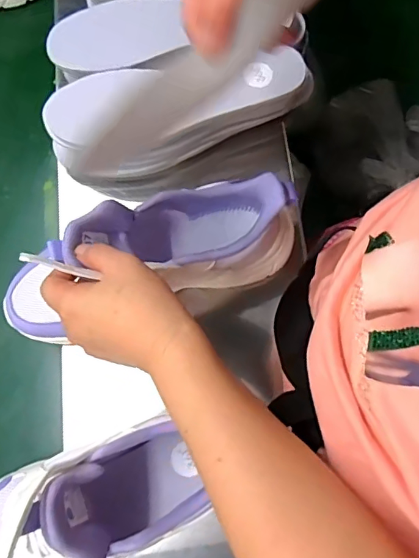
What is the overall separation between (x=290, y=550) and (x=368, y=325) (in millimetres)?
115

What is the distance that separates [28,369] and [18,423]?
5.0 centimetres

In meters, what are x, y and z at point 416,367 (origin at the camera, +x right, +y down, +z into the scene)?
(0.100, 0.042, 0.245)

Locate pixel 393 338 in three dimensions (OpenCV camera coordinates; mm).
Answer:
(93, 30, 256)

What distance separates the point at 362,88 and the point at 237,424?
3.829 feet

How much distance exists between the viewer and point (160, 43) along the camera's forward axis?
17.62 inches

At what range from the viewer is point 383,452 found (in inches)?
9.92

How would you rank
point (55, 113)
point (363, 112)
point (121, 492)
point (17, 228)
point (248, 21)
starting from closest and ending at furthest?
point (248, 21) < point (121, 492) < point (55, 113) < point (17, 228) < point (363, 112)

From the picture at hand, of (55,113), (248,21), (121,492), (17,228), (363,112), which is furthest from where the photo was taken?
(363,112)

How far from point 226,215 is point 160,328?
0.19 m

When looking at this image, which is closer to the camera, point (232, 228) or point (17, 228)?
point (232, 228)

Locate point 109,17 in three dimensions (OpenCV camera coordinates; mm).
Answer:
(-98, -253, 453)

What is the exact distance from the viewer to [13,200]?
0.51 m

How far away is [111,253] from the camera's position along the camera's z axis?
31.3cm

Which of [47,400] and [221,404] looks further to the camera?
[47,400]

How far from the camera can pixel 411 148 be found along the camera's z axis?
1.25m

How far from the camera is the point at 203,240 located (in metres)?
0.44

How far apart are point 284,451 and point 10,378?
0.31m

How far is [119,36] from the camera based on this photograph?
0.45 meters

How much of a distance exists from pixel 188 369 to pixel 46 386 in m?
0.25

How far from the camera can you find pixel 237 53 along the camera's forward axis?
10.57 inches

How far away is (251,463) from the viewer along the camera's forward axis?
0.25m

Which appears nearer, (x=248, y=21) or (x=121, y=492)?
(x=248, y=21)
